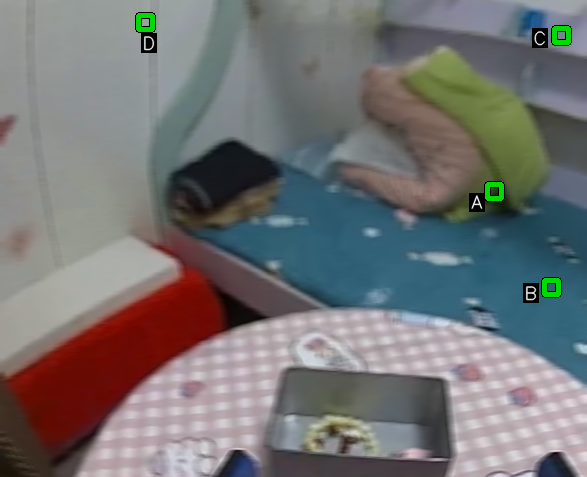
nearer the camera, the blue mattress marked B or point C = blue mattress marked B
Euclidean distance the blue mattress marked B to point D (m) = 1.42
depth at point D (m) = 1.32
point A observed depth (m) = 1.48
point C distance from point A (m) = 0.73
